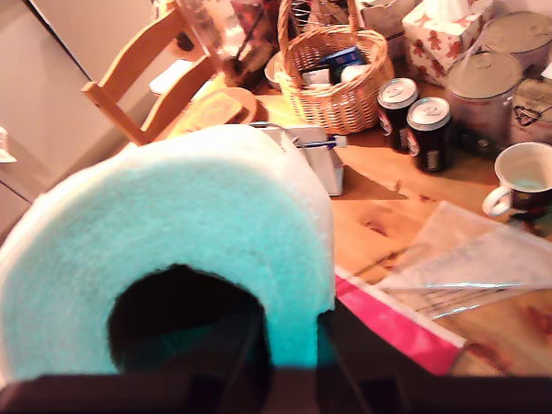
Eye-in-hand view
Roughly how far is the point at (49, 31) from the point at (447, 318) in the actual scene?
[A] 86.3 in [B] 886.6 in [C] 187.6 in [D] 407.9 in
A
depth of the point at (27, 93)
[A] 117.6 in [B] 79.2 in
B
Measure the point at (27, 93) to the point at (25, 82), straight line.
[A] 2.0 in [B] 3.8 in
A
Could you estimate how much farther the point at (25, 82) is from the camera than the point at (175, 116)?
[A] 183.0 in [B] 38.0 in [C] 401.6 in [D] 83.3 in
B
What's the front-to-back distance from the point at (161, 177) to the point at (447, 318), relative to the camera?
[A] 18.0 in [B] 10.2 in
A
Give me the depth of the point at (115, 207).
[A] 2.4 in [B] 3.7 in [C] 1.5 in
B
